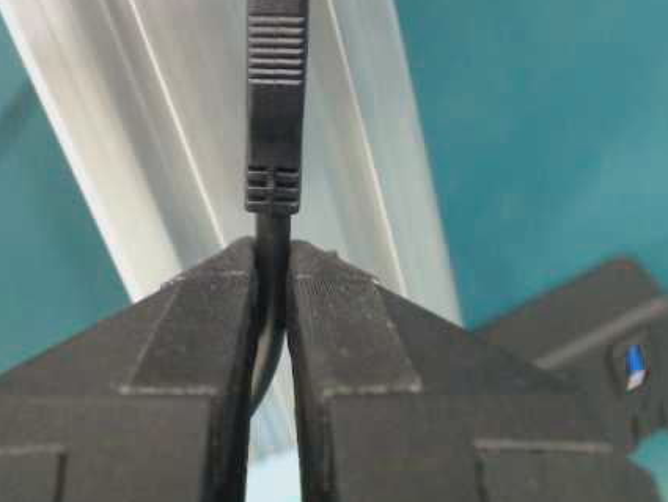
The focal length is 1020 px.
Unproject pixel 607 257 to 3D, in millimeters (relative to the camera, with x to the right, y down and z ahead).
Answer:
(66, 1, 252)

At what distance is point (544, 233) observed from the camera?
0.243m

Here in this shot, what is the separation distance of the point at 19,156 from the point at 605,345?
13.7cm

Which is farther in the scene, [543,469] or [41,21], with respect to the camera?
[41,21]

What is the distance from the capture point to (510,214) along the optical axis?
0.237 meters

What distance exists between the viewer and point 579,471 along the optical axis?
0.082 meters

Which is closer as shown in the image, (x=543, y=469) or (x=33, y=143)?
(x=543, y=469)

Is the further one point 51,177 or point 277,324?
point 51,177

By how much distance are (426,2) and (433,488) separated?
0.140 m

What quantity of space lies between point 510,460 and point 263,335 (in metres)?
0.061

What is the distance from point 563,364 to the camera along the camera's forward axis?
23.9cm

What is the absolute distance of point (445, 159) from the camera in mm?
224

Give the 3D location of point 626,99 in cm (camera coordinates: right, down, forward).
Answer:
(6.4, -3.3, 22.9)

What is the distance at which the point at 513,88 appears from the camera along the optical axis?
0.719 feet

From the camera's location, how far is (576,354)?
23.9cm

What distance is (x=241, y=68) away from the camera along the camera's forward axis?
18.3cm

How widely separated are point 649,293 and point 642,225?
0.060 feet
